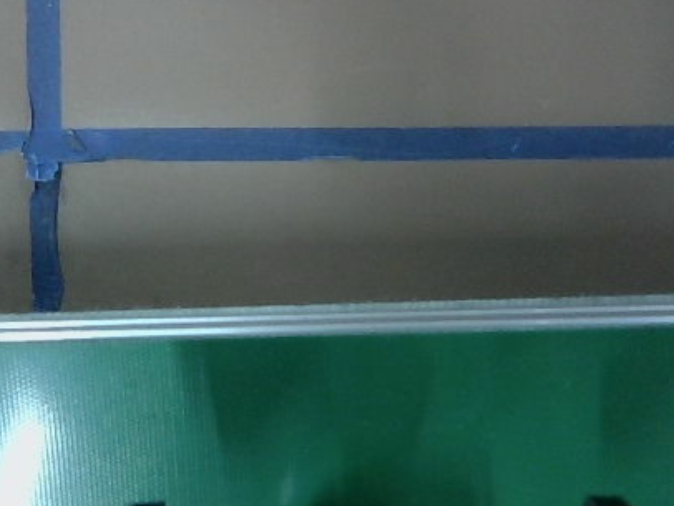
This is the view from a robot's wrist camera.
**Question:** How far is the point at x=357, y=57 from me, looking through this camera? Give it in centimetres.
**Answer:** I'd estimate 23.5 centimetres.

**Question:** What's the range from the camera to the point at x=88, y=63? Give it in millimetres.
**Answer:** Approximately 231 millimetres.

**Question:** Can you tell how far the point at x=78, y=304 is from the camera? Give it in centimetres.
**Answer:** About 23.7 centimetres from the camera.

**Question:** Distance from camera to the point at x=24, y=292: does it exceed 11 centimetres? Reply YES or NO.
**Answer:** YES.

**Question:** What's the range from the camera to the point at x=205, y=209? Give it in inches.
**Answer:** About 9.3 inches from the camera.

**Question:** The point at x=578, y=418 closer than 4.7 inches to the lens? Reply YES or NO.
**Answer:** NO.

